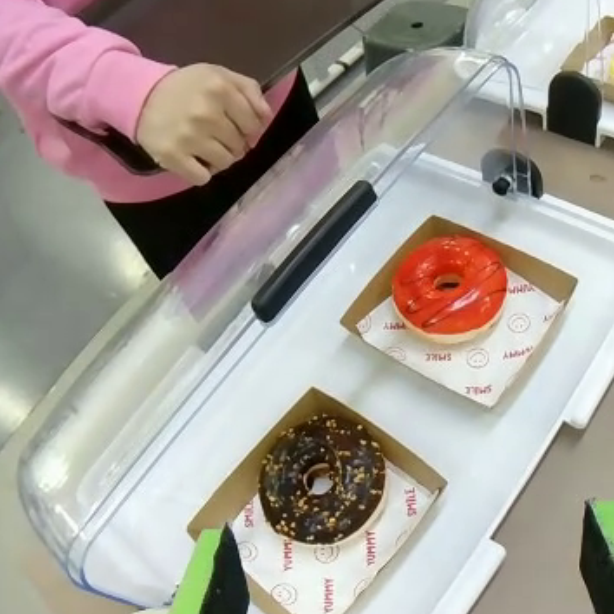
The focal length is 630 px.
required jaw opening for the red donut @ [451, 283]: 8.8 cm.
